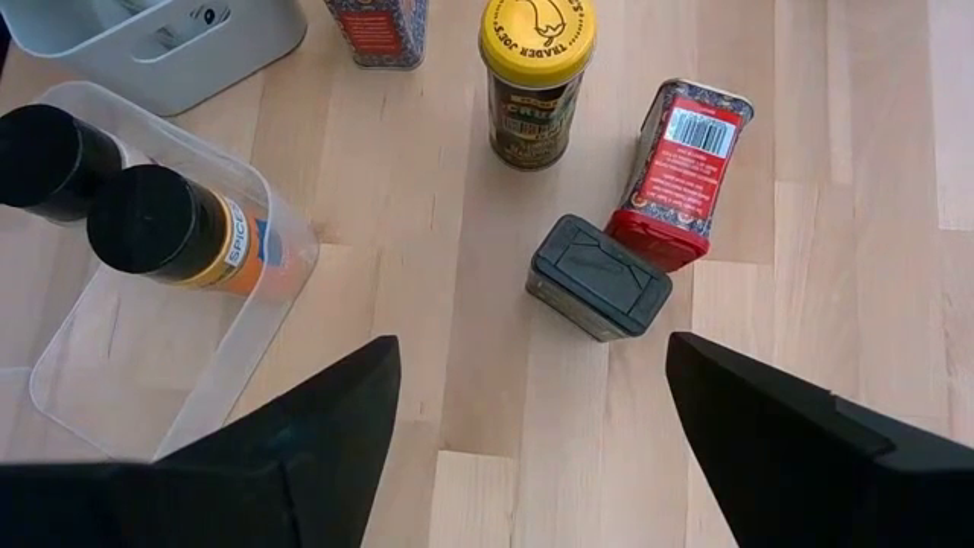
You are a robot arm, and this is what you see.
Q1. A puck slides from the red box at (681, 160) horizontally toward the left border of the image. Will it go over the image's central vertical line?
A1. yes

Q2. To get the red box at (681, 160) more centred, should the arm rotate the camera a bit left?
A2. no

